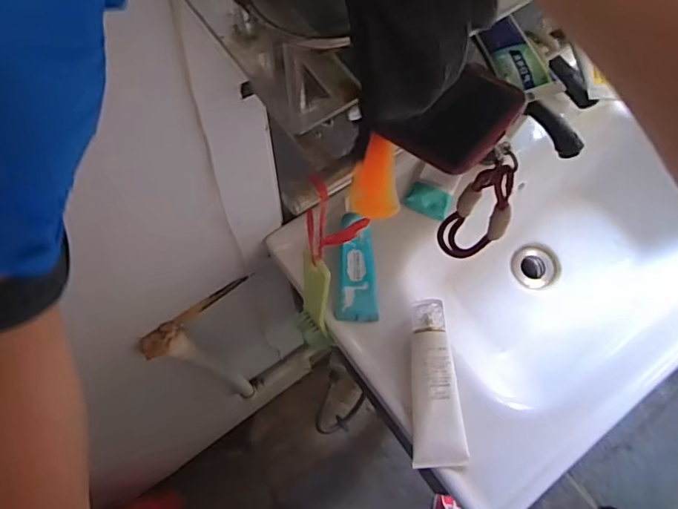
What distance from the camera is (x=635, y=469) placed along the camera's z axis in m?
1.328

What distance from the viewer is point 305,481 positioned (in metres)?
1.360

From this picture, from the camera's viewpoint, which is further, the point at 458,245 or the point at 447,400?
the point at 447,400

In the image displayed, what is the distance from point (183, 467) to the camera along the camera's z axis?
1.261 meters

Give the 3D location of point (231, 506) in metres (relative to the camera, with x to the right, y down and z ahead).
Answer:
(-0.253, 0.594, 1.294)

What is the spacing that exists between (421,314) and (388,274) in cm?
7.2

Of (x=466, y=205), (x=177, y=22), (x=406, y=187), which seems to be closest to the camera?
(x=177, y=22)

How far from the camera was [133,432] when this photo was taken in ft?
3.860

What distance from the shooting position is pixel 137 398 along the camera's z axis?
3.866 ft

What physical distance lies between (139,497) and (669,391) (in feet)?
4.226

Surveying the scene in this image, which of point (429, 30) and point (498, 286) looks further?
point (498, 286)

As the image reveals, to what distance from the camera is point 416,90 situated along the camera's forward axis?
261 millimetres

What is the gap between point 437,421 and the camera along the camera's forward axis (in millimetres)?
565

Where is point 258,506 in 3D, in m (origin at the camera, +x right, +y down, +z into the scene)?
(-0.193, 0.604, 1.316)

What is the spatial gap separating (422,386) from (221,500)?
2.994ft

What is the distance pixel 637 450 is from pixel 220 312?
110.2 cm

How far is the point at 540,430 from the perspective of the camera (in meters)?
0.589

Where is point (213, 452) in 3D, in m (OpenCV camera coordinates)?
(-0.297, 0.468, 1.299)

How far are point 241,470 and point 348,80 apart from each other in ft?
4.035

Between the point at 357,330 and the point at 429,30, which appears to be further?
the point at 357,330

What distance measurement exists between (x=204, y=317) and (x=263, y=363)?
268 mm

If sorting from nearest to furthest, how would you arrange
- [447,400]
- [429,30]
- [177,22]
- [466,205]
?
[429,30], [177,22], [466,205], [447,400]

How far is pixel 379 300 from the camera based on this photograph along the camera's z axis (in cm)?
63.5
